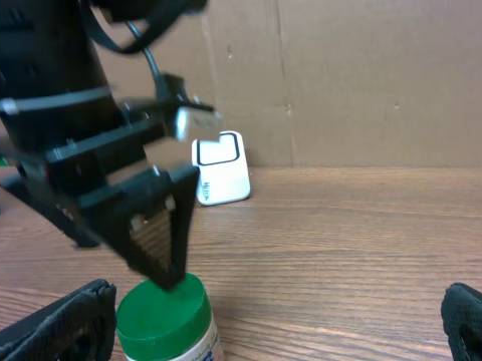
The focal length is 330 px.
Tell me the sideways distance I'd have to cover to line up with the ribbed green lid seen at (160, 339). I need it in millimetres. 78 mm to the left
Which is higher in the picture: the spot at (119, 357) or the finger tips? the finger tips
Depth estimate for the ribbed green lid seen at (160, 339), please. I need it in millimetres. 198 mm
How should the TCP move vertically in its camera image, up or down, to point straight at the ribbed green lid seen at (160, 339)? down
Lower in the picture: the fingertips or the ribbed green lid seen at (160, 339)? the ribbed green lid seen at (160, 339)
